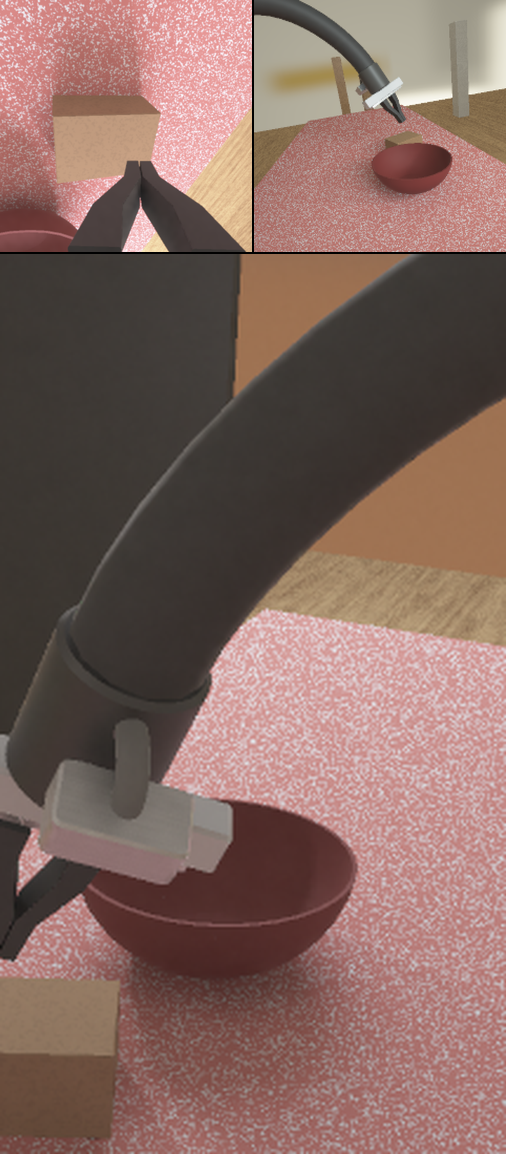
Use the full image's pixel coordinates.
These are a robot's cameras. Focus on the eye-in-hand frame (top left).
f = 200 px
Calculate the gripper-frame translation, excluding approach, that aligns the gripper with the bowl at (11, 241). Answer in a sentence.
Adjust 16.9 centimeters to the left and 14.0 centimeters down.

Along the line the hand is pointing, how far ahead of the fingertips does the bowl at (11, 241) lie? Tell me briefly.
Roughly 9.7 centimeters ahead of the tips.

